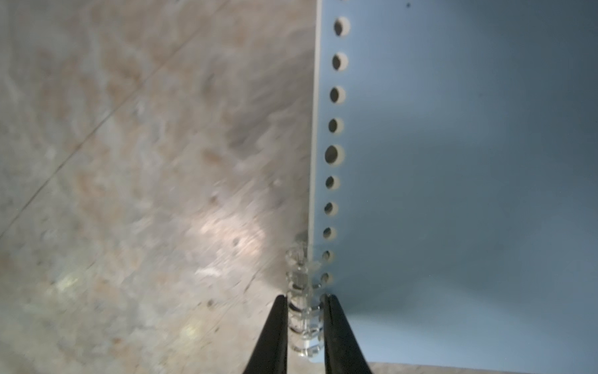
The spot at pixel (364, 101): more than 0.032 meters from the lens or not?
Yes.
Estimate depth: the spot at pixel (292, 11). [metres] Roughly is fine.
About 0.07 meters.
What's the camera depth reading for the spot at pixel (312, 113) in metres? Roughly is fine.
About 0.08 meters.
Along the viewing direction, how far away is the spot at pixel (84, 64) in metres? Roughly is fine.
About 0.08 meters.
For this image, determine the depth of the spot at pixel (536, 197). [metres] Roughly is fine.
About 0.09 meters.
